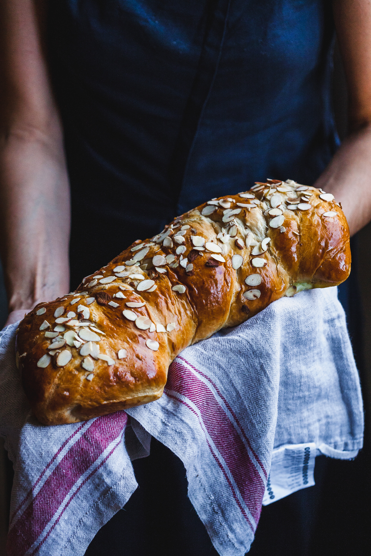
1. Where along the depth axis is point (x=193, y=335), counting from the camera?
About 18.5 inches.
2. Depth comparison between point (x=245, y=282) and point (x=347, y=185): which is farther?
The farther one is point (x=347, y=185).
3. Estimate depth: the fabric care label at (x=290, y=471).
Looks like 20.4 inches.
